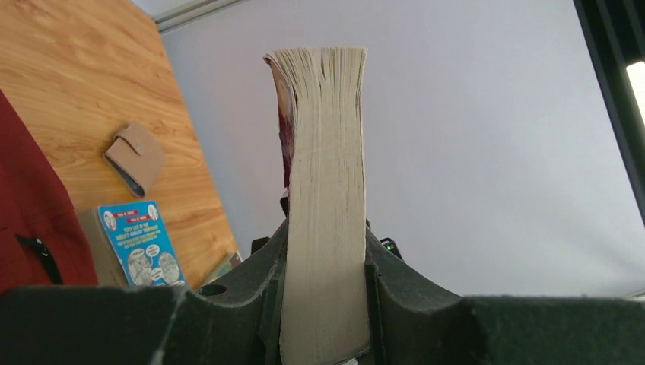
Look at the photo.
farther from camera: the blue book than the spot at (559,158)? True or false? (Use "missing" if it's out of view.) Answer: False
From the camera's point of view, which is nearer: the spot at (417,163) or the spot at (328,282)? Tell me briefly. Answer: It's the spot at (328,282).
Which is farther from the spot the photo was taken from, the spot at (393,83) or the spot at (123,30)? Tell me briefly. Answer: The spot at (393,83) is farther.
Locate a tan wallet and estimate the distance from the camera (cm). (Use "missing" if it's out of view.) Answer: (135,156), 45.7 centimeters
